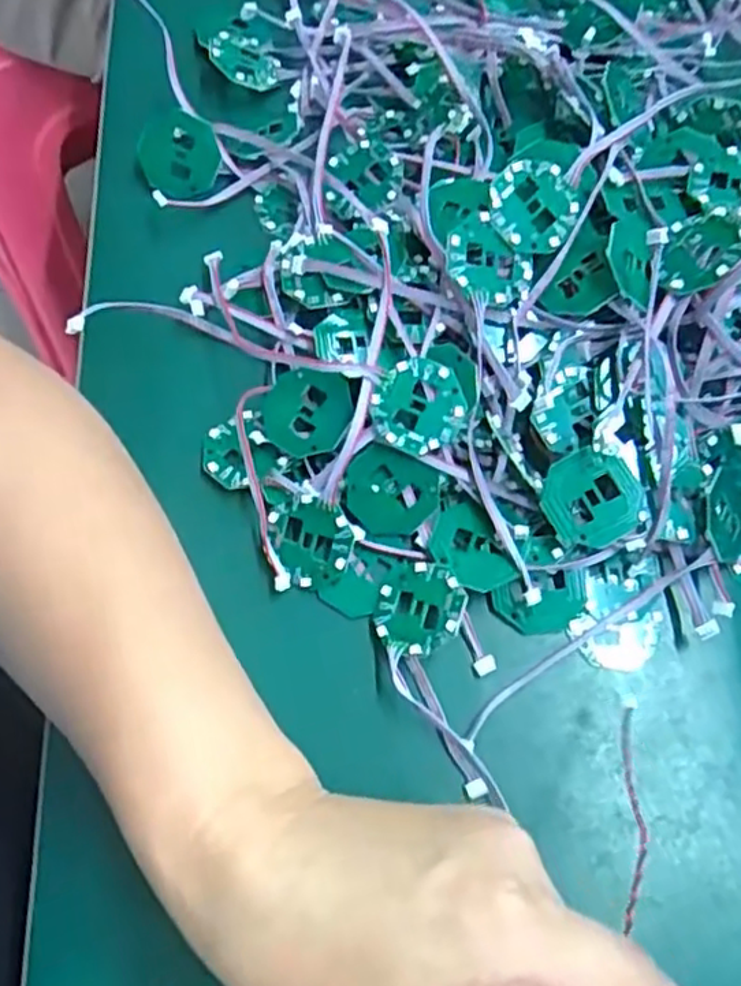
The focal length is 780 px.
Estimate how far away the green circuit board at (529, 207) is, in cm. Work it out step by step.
Edge pixels: (531, 158), (531, 255)
True span ≈ 3.7 cm
Span in pixels = 255 - 158 = 97 px
Depth = focal length * true span / span in pixels = 780 * 3.7 / 97 = 29.8 cm
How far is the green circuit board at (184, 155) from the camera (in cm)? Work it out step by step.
Edge pixels: (178, 109), (178, 200)
True span ≈ 4.1 cm
Span in pixels = 200 - 109 = 91 px
Depth = focal length * true span / span in pixels = 780 * 4.1 / 91 = 35.1 cm
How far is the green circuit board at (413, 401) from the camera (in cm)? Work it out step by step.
Edge pixels: (418, 356), (419, 456)
True span ≈ 3.7 cm
Span in pixels = sqrt((419 - 418)^2 + (456 - 356)^2) = 100 px
Depth = focal length * true span / span in pixels = 780 * 3.7 / 100 = 28.9 cm
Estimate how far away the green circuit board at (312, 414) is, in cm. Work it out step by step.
Edge pixels: (260, 413), (352, 413)
True span ≈ 3.5 cm
Span in pixels = 352 - 260 = 92 px
Depth = focal length * true span / span in pixels = 780 * 3.5 / 92 = 29.7 cm
